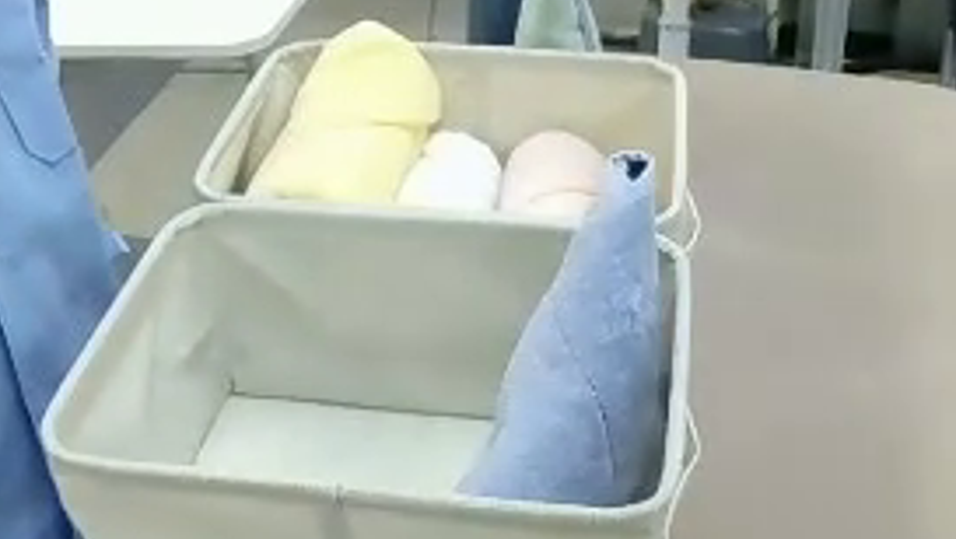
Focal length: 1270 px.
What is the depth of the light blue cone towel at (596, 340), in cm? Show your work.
Real span ≈ 7.1 cm
Edges: (534, 316), (668, 369)
Span in the image = sqrt((668 - 534)^2 + (369 - 316)^2) = 144 px
Depth = focal length * real span / span in the image = 1270 * 7.1 / 144 = 62.6 cm
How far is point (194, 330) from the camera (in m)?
0.722
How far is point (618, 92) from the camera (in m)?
0.830
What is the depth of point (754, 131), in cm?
103.4
